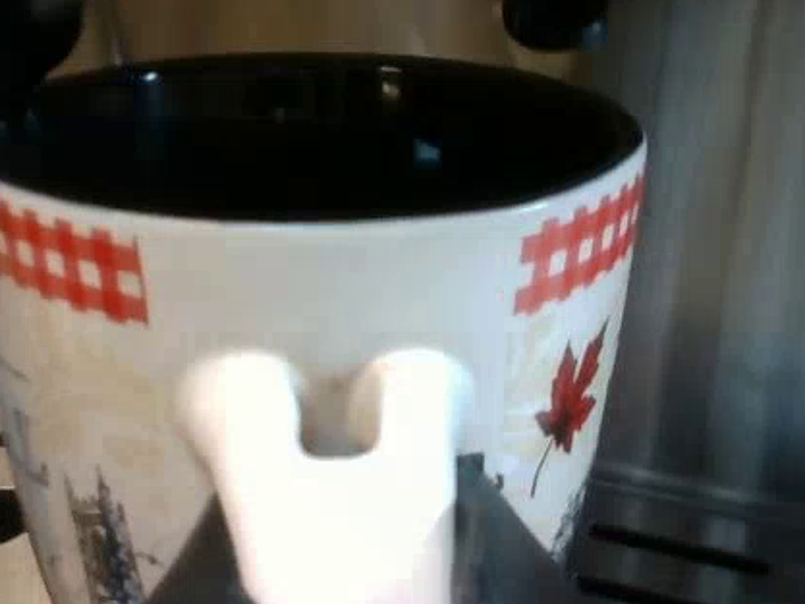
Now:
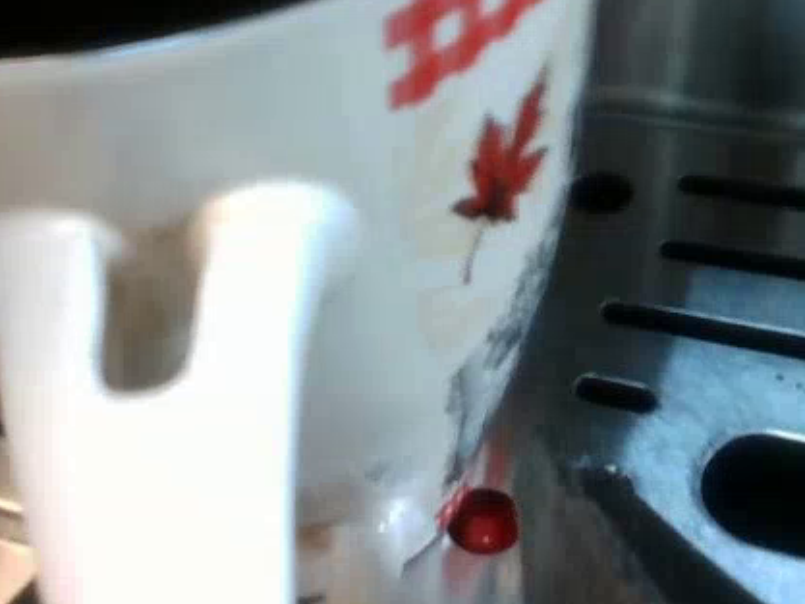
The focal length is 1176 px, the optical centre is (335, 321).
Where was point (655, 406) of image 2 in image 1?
out of view
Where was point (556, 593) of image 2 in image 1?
out of view
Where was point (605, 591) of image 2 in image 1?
out of view
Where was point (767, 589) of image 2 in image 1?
out of view
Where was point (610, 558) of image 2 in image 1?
out of view
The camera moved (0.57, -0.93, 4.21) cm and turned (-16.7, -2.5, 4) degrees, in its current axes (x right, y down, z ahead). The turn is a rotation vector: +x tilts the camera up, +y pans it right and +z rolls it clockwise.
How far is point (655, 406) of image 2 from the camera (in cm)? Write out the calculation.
Same point in image 1: out of view, so can't triangulate
Depth by eye ≈ 18.4 cm
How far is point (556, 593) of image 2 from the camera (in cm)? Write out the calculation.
Same point in image 1: out of view, so can't triangulate
Depth by eye ≈ 12.7 cm
